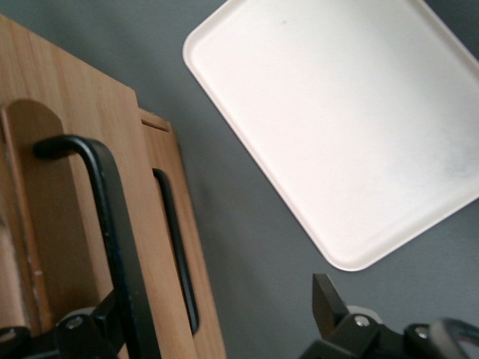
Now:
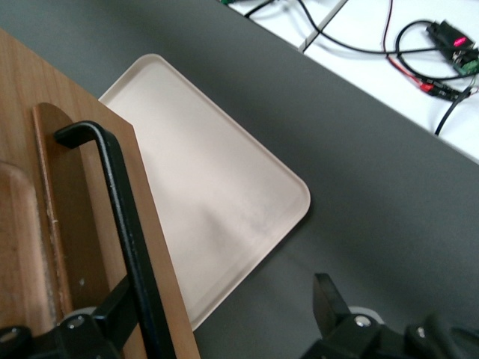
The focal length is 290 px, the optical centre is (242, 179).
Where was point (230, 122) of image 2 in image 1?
[438, 34]
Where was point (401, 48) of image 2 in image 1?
out of view
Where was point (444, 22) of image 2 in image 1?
out of view
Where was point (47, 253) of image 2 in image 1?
moved
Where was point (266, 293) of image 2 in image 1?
[451, 244]
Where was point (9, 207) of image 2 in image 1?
out of view
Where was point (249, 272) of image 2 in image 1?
[433, 219]
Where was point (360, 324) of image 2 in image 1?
on the gripper
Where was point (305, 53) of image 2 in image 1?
out of view
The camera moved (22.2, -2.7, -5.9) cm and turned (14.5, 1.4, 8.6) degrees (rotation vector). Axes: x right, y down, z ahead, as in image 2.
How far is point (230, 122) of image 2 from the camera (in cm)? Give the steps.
Match in image 1: (438, 34)
Lens distortion: small
Corrected for the turn = (438, 34) rotated by (-14.5, -1.4, -8.6) degrees = (394, 95)
Disparity in x = 394 - 230 = 164 px
Pixels from centre = 394 - 242 = 152 px
Depth = (focal length · move right - pixels from centre · move ahead) / disparity = (290 · 22.2 - 152 · (-5.9)) / 164 = (6438 - (-896.8)) / 164 = 7334.8 / 164 = 44.7 cm
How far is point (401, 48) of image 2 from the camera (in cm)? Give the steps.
Match in image 1: out of view, so can't triangulate
Depth by eye ≈ 42.7 cm
